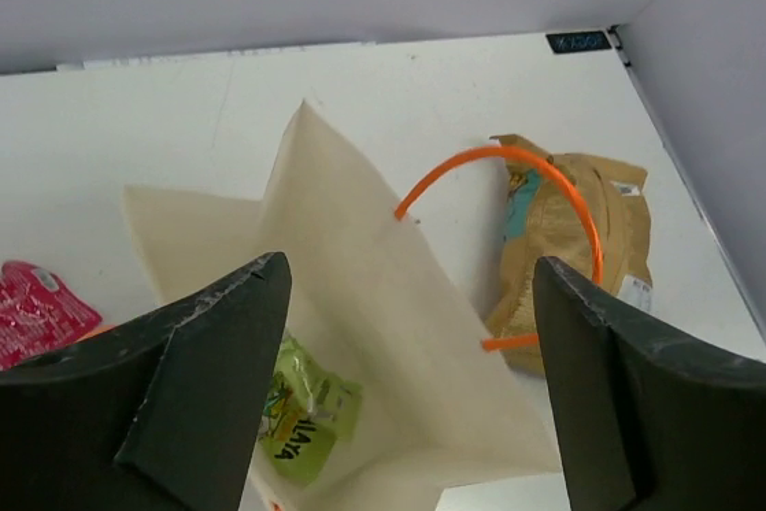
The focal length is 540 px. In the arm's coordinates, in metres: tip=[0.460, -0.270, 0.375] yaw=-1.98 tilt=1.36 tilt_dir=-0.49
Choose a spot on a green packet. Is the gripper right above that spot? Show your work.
Green packet: pixel (304, 410)
Where the gripper would land: (266, 402)
Gap right in the image: about 0.028 m
Gap up in the image: about -0.007 m
Image right, in the arm's axes = (cos(yaw), sin(yaw)) = (cos(-1.98), sin(-1.98)) = (-0.398, -0.917)
Image up, in the arm's axes = (-sin(yaw), cos(yaw)) = (0.917, -0.398)
Move = gap right * image right + gap up * image up = 0.028 * (-0.398, -0.917) + (-0.007) * (0.917, -0.398) = (-0.018, -0.023) m
New position = tip + move = (0.460, -0.270) + (-0.018, -0.023) = (0.442, -0.293) m
Distance to move = sqrt((-0.018)^2 + (-0.023)^2) = 0.029 m
Lined up (within 0.02 m)? 0.029 >= 0.02, so no
